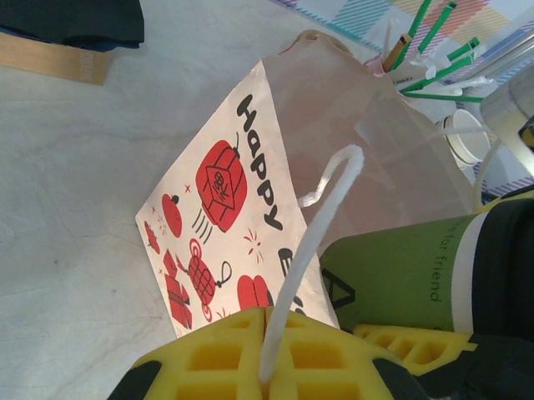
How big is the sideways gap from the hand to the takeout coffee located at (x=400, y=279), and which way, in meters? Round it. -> Right: 0.06m
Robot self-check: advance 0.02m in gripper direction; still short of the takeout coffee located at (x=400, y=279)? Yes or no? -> Yes
